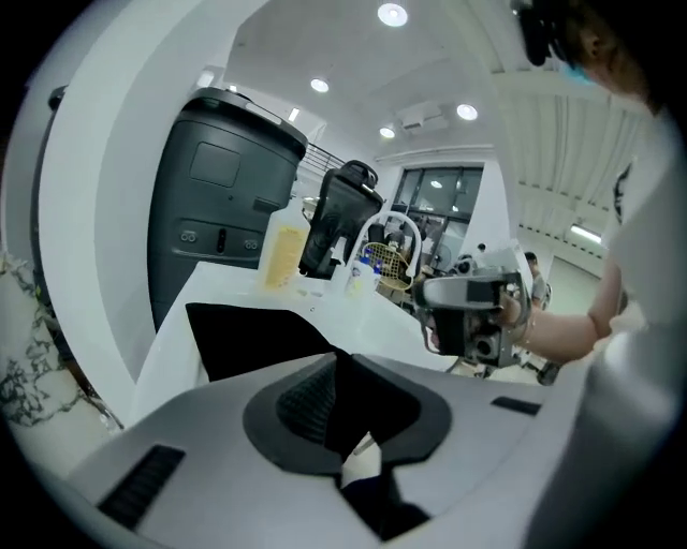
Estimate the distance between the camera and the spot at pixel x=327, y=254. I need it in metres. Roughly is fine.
~1.09 m.

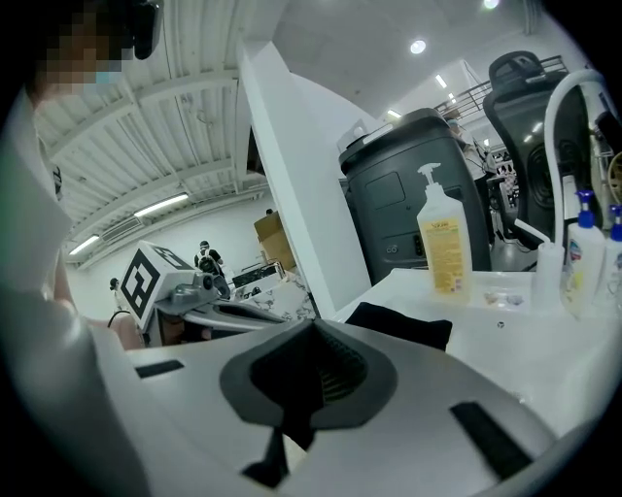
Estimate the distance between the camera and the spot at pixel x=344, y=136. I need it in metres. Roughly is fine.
~1.80 m.

